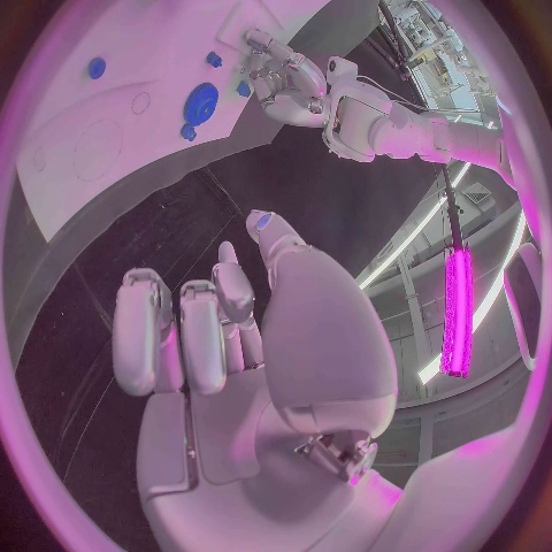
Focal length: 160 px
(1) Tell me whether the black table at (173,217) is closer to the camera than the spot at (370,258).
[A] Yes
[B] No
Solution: A
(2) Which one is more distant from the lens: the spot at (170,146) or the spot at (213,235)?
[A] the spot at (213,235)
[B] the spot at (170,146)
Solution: A
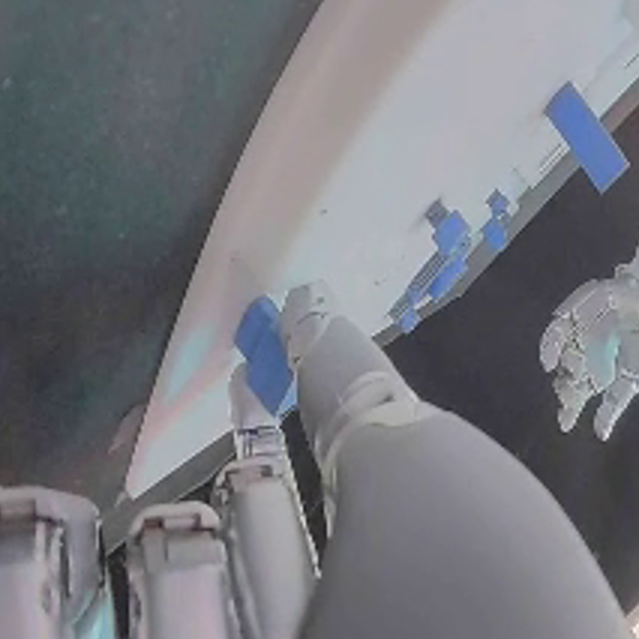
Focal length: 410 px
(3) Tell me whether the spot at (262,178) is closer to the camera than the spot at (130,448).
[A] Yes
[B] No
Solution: A
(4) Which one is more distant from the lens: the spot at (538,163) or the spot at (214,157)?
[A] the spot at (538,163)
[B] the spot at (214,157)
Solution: A
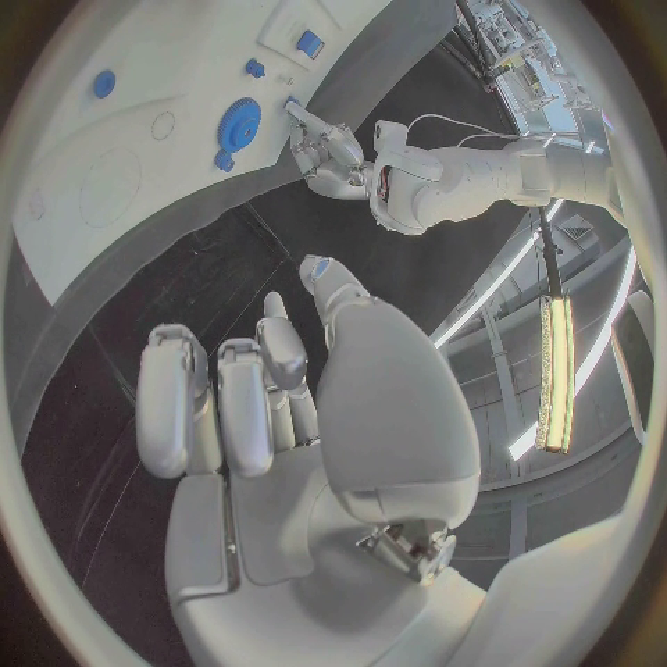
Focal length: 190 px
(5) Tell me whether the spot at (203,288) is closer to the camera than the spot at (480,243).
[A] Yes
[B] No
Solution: A
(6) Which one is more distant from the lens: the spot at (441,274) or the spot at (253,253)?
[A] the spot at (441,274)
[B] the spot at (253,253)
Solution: A
